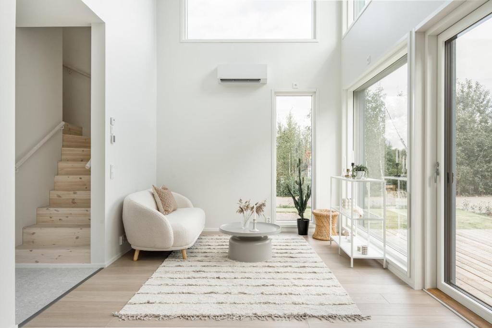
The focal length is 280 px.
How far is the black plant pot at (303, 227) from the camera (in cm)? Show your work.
Opposite edges: (302, 218), (302, 235)
Actual size: about 25.4 cm
Size in the image = 235 - 218 = 17 px
Depth = focal length * actual size / size in the image = 280 * 25.4 / 17 = 418.4 cm
